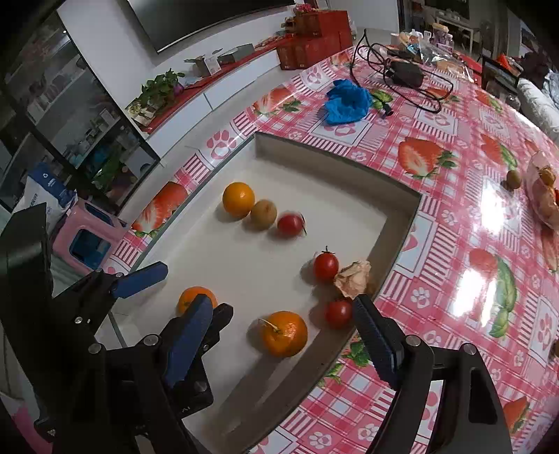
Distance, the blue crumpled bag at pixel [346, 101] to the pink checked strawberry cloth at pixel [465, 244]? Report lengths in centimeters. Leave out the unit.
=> 26
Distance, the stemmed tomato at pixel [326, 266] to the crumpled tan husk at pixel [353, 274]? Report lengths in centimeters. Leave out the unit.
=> 2
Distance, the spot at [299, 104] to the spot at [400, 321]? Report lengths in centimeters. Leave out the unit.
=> 34
